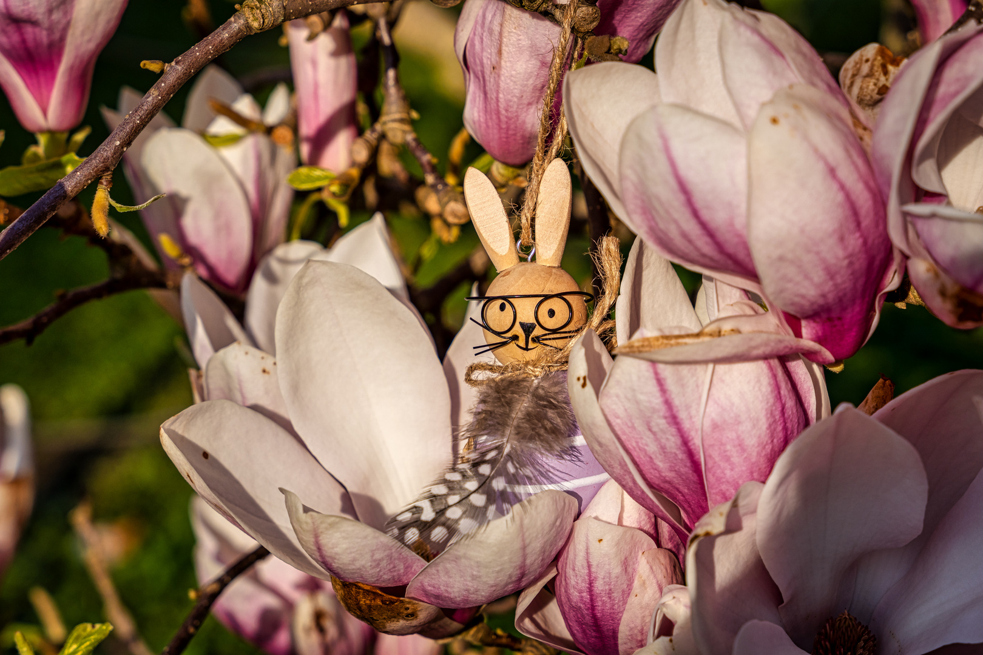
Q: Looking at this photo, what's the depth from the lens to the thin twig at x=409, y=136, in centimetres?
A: 38.4 cm
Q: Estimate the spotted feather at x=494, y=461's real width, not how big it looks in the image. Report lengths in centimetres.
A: 2.7 cm
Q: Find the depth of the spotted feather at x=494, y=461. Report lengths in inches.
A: 11.6 in
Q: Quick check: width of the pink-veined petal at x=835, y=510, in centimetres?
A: 3.6 cm
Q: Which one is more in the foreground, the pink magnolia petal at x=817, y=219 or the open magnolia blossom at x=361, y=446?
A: the pink magnolia petal
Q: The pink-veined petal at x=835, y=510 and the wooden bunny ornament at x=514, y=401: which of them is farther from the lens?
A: the wooden bunny ornament
